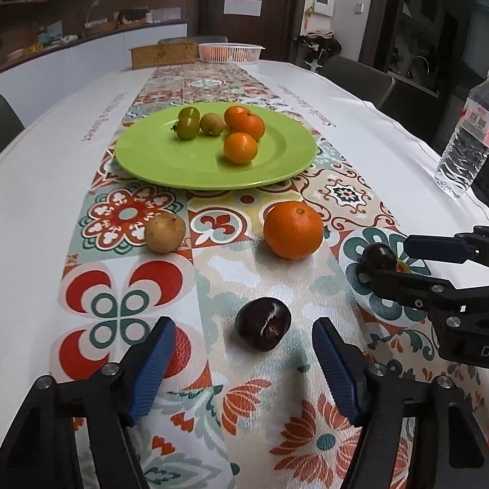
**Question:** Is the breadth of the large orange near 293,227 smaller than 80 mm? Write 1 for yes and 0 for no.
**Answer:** 1

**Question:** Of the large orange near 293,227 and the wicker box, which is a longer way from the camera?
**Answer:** The wicker box

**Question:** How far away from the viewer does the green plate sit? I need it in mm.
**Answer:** 229 mm

